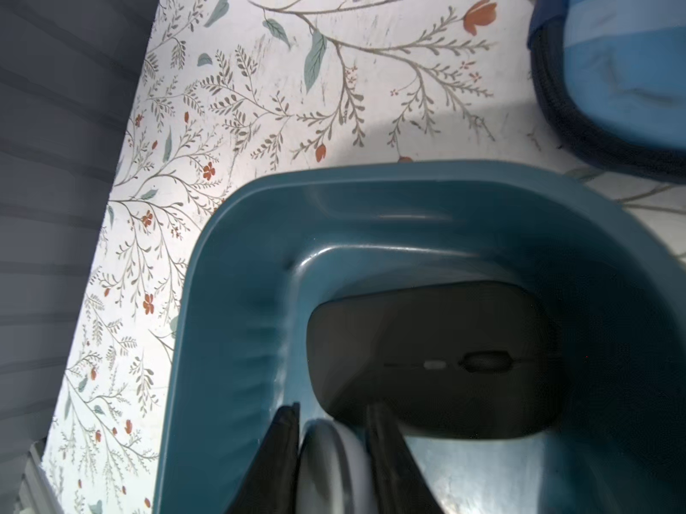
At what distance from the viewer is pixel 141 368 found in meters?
0.247

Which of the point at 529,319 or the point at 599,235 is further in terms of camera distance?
the point at 529,319

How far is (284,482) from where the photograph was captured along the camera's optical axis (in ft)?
0.220

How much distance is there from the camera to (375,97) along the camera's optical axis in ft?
0.549

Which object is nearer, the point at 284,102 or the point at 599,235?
the point at 599,235

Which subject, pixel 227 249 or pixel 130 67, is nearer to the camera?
pixel 227 249

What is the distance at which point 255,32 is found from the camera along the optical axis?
0.220 m

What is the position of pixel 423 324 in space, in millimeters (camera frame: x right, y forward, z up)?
(33, 121, -26)

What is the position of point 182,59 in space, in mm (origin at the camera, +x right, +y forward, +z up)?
(-152, 263, 174)

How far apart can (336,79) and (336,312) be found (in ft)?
0.446

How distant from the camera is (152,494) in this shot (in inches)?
8.85

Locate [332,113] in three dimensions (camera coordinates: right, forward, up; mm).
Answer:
(-7, 181, 84)

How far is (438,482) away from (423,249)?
0.329 ft

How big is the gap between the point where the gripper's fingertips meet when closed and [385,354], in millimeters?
41

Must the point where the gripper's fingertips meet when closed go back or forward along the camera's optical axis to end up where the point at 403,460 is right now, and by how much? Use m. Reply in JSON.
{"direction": "back", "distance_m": 0.025}

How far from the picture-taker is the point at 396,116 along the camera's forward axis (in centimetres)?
16.0

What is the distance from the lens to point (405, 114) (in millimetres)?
158

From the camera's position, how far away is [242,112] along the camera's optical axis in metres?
0.219

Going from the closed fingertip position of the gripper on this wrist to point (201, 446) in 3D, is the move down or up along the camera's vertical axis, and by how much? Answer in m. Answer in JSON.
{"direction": "down", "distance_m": 0.037}

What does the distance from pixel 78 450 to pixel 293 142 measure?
36.4cm

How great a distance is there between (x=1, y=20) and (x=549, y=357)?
0.454m

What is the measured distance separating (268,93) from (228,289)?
0.143 m

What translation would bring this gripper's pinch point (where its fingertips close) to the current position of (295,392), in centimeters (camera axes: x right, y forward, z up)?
(-2.3, 7.1, -2.3)

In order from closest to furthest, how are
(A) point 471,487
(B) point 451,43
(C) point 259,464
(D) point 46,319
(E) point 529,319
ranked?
(C) point 259,464 → (E) point 529,319 → (A) point 471,487 → (B) point 451,43 → (D) point 46,319

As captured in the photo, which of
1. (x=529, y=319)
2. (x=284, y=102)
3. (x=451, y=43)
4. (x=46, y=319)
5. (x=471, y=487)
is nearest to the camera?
(x=529, y=319)

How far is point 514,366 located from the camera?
4.14 inches

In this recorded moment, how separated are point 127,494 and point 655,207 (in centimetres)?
38.9
